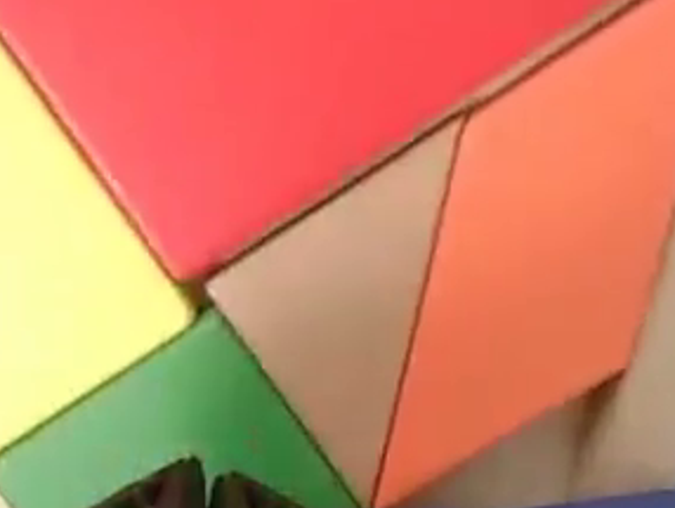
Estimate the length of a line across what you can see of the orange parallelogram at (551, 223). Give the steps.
Real size: about 2.5 cm
Endpoints: (448, 192), (658, 255)
Size in pixels = sqrt((658 - 448)^2 + (255 - 192)^2) = 219 px
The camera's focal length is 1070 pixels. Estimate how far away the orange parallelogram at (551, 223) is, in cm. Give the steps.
Distance from the camera = focal length * real size / size in pixels = 1070 * 2.5 / 219 = 12.2 cm
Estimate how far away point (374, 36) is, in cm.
11.7
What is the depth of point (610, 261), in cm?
12.2
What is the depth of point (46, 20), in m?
0.117
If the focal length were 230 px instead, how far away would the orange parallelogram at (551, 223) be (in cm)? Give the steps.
Distance from the camera = focal length * real size / size in pixels = 230 * 2.5 / 219 = 2.6 cm
